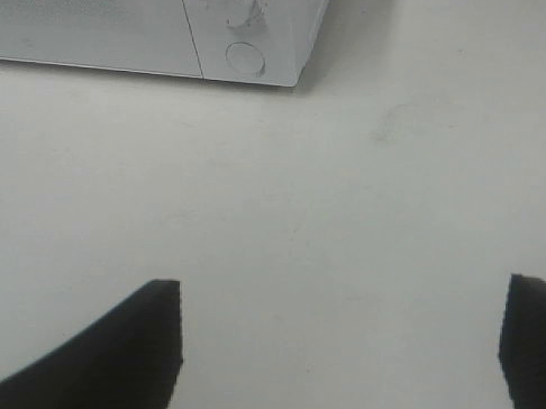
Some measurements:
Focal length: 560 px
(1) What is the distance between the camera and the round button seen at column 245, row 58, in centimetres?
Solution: 51.5
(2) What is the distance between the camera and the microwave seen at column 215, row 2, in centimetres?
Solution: 45.6
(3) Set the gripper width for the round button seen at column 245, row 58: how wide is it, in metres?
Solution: 0.036
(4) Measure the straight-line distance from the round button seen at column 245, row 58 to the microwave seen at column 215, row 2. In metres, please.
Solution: 0.069
